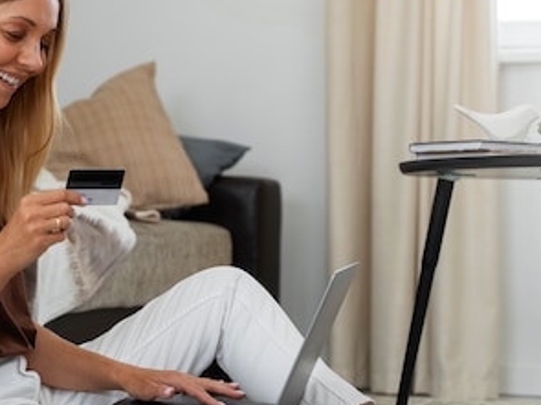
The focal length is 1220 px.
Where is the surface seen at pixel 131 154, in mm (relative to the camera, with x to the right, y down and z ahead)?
(-349, -120, 3061)

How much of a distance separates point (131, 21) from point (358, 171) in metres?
0.85

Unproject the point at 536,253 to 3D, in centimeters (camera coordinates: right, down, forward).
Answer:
(71, 14, 326)

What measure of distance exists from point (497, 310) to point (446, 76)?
2.06 ft

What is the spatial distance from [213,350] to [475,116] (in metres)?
0.89

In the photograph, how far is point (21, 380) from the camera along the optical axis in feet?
5.24

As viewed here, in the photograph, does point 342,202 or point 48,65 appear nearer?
point 48,65

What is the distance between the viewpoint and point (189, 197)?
3067 millimetres

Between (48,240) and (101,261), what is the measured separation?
1061mm

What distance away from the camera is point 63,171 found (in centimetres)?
292

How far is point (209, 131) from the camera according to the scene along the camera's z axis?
3537 millimetres

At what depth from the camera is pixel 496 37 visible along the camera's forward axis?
3.18 m

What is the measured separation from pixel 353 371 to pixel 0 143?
1796 millimetres

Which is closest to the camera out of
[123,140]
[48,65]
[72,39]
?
[48,65]

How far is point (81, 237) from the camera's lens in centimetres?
242

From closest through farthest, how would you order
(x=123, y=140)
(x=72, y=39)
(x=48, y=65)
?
(x=48, y=65)
(x=123, y=140)
(x=72, y=39)

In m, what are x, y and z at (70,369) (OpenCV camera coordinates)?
(-0.28, 0.23, 1.71)

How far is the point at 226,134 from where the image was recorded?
11.6 feet

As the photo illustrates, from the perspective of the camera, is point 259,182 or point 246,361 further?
point 259,182

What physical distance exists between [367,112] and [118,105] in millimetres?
680

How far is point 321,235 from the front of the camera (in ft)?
11.3

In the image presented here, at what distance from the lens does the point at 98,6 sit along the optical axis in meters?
3.64

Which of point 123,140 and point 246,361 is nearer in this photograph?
point 246,361
